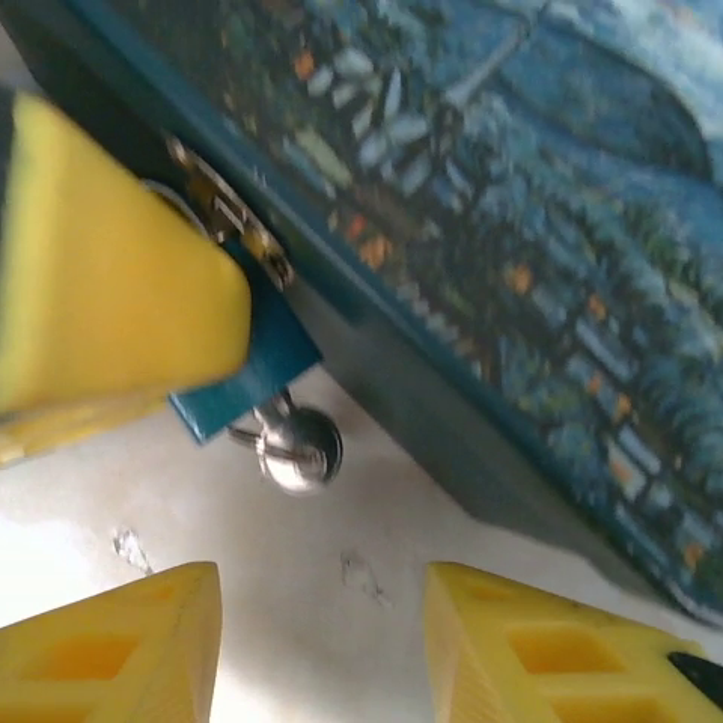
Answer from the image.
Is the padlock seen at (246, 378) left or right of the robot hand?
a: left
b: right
a
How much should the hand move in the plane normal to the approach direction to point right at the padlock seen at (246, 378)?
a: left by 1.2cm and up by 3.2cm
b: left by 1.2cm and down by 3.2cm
a
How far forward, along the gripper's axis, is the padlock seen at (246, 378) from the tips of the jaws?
1.1cm
